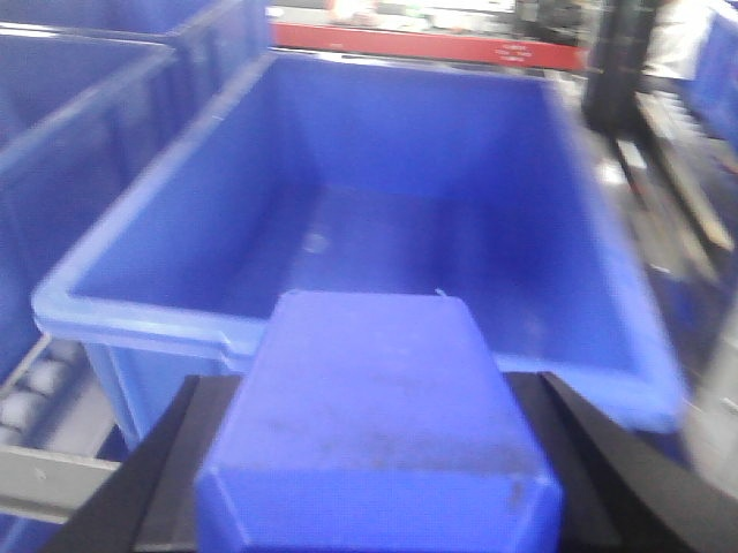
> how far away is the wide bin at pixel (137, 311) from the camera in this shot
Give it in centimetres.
Its depth is about 33.2 cm.
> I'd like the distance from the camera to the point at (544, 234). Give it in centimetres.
That's 54.5 cm.
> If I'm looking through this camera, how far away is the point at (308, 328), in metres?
The depth is 0.099 m.
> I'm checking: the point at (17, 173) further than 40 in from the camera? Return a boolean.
False
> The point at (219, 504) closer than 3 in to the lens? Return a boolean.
True
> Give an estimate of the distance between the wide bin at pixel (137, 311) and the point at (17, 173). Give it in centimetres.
Around 23.5 cm.
